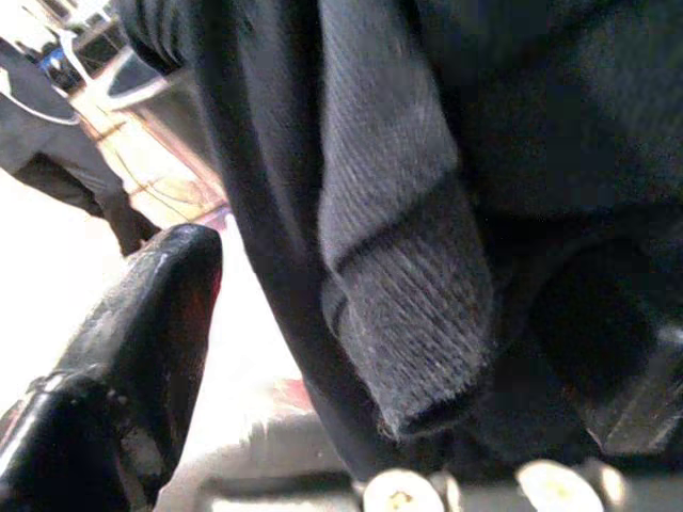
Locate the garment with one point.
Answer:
[396,266]

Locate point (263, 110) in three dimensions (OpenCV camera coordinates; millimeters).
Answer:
(-14, -25, 77)

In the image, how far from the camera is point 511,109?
0.212 feet

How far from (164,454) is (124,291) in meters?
0.03

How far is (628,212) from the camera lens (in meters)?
0.07

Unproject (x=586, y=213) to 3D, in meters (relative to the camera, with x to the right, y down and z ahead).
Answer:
(0.041, -0.006, 0.072)

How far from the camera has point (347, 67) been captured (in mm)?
63

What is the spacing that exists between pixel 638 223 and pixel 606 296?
1.3 centimetres

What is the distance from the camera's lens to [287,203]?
3.23 inches

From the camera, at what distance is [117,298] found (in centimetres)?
6.3

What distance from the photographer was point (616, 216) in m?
0.07

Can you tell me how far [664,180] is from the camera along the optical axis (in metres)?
0.07

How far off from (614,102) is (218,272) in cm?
8.2

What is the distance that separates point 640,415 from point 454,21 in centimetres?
6.5

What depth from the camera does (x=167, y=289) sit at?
2.66 inches
